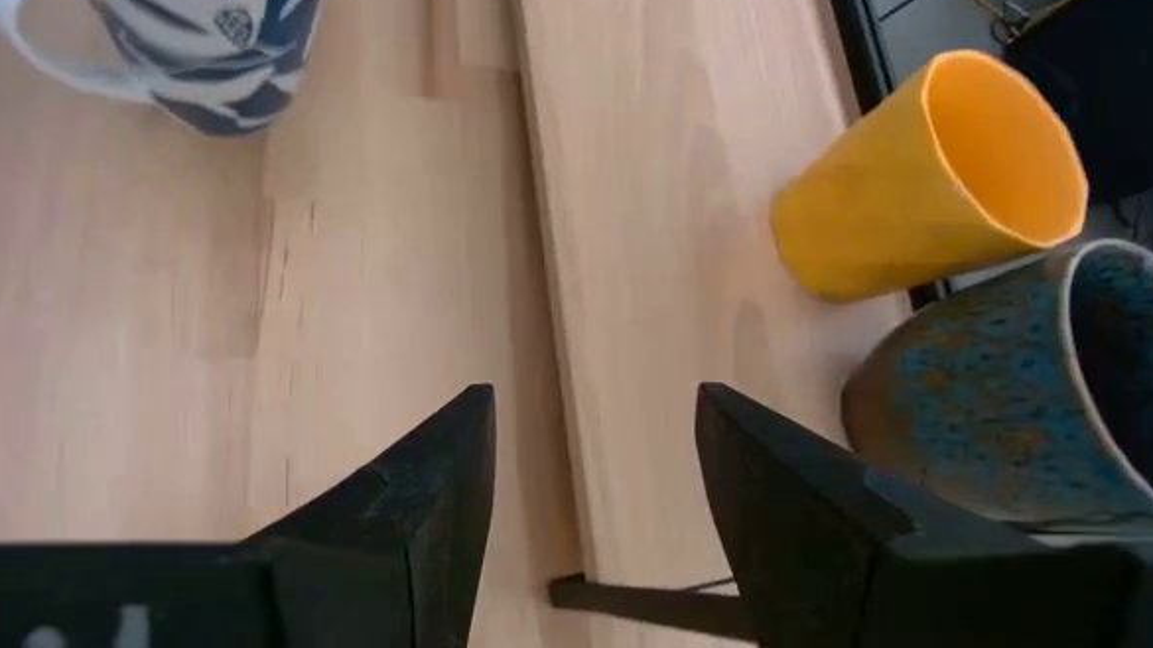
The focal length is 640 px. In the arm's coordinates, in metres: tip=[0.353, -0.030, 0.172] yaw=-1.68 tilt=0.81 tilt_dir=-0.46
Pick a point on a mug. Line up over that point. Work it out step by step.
Mug: at (203, 0)
Going straight down, the gripper lands at: (418, 493)
Gap right in the picture: about -0.097 m
Gap up in the picture: about 0.136 m
Picture right, in the arm's axes = (cos(yaw), sin(yaw)) = (cos(-1.68), sin(-1.68)) = (-0.109, -0.994)
Picture up, in the arm's axes = (-sin(yaw), cos(yaw)) = (0.994, -0.109)
Move = gap right * picture right + gap up * picture up = -0.097 * (-0.109, -0.994) + 0.136 * (0.994, -0.109) = (0.146, 0.082) m
Target = tip + move = (0.353, -0.030) + (0.146, 0.082) = (0.499, 0.052) m
Length of the move = sqrt(0.146^2 + 0.082^2) = 0.167 m
Lined up to begin with (within 0.02 m)? 0.167 >= 0.02, so no
